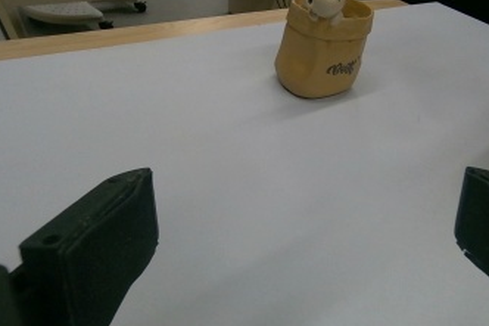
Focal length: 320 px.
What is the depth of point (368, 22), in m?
0.283
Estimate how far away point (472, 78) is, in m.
0.385
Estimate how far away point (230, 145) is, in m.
0.252
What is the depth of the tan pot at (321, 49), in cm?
30.0
